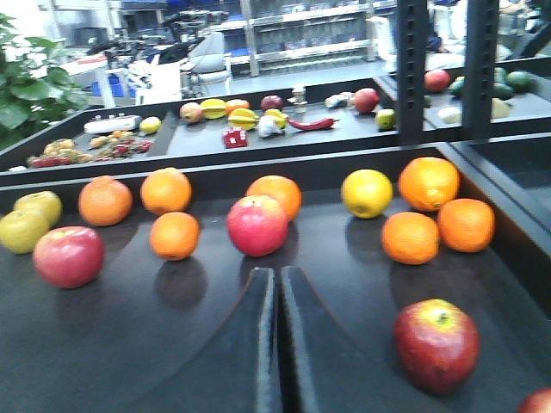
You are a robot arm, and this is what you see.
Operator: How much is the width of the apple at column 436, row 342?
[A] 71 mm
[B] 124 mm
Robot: [A] 71 mm
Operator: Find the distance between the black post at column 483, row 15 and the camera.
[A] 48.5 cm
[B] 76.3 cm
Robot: [B] 76.3 cm
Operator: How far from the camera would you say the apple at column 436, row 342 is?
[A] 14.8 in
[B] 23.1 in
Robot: [A] 14.8 in
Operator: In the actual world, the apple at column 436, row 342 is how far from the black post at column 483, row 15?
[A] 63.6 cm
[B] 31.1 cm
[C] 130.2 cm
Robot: [A] 63.6 cm
